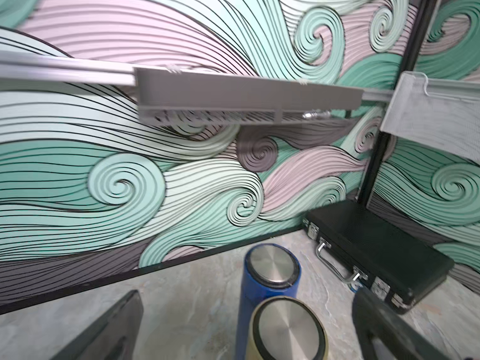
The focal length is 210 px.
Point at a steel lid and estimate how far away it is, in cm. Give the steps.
Pixel: (288, 330)
Edges: (252, 328), (322, 328)
Apparent span = 322 - 252 = 70 px
Real span ~ 5.9 cm
Depth = focal length * real span / apparent span = 210 * 5.9 / 70 = 17.7 cm
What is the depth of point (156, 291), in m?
0.443
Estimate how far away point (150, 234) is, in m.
0.502
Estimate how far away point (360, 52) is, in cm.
55.6
